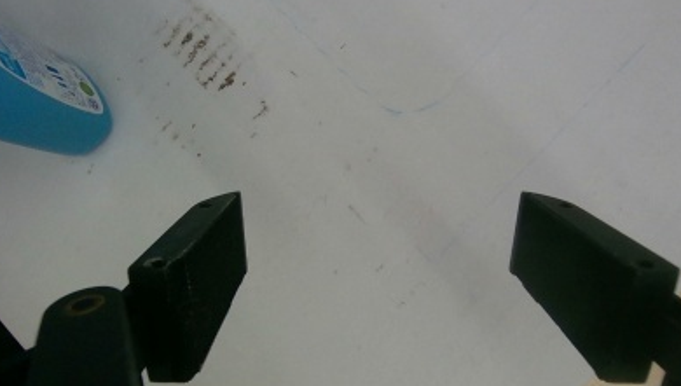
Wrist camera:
Q: Which has the lower depth value, the bottle seen at <35, 98> or the surface at <311, 13>?
A: The bottle seen at <35, 98>.
Q: what is distance of the surface at <386, 126> to the camera
A: 0.257 metres.
Q: What is the Euclidean distance between the bottle seen at <35, 98> and the surface at <49, 107>?
A: 0.010 metres.
Q: What is the Euclidean distance between the surface at <386, 126> and the surface at <393, 247>?
A: 0.081 metres.
Q: How much is the distance from the surface at <337, 51> to the surface at <180, 194>?
A: 0.149 metres.
Q: How far is the surface at <49, 107> from where the picture was taken?
A: 0.221 metres.
Q: What distance separates the surface at <337, 51> from the camera?
A: 0.264 metres.
